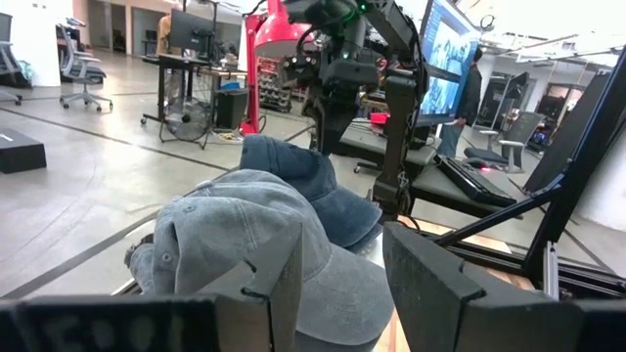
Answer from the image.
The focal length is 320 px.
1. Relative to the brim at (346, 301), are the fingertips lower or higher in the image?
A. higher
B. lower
A
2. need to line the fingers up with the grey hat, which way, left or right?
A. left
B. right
A
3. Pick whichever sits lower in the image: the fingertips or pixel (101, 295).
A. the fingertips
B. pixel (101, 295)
B
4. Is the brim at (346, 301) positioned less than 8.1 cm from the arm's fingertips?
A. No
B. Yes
A
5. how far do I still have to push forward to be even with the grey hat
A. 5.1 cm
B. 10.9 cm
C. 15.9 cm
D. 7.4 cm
B
